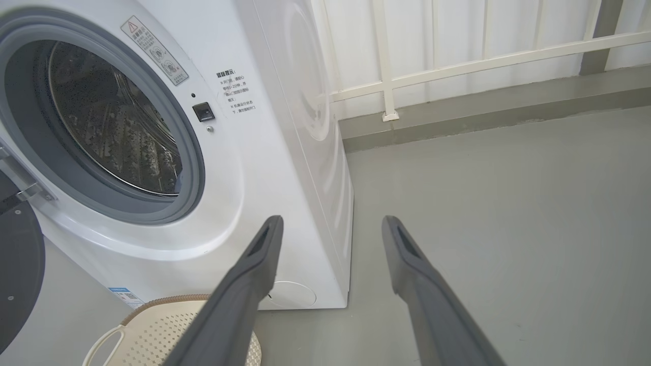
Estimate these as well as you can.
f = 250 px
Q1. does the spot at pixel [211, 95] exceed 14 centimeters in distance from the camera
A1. Yep.

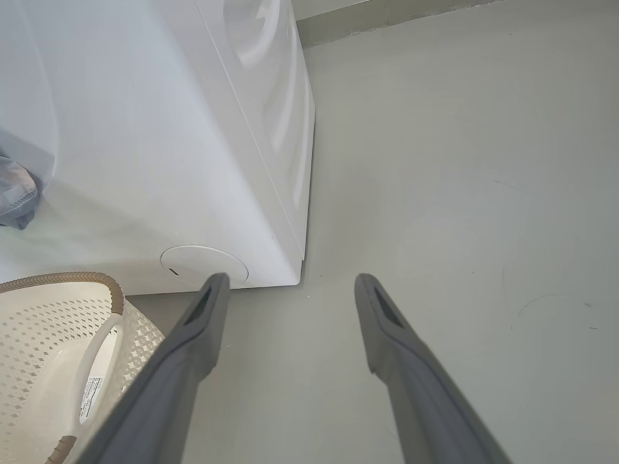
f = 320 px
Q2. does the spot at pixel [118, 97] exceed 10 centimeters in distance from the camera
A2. Yep.

